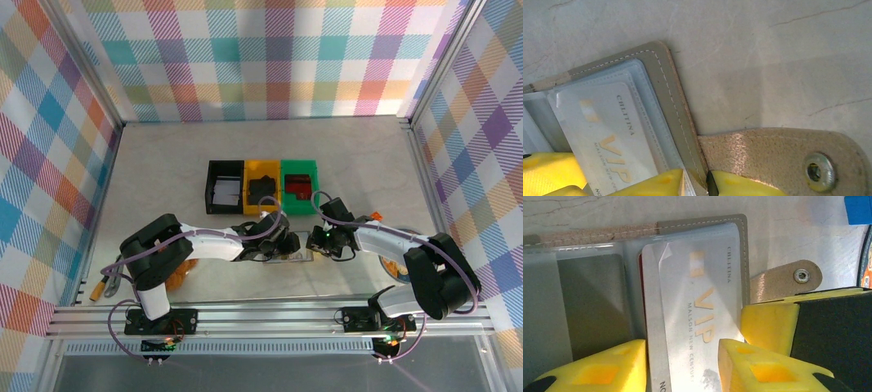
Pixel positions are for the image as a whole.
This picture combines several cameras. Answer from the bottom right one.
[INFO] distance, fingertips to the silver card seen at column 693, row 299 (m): 0.022
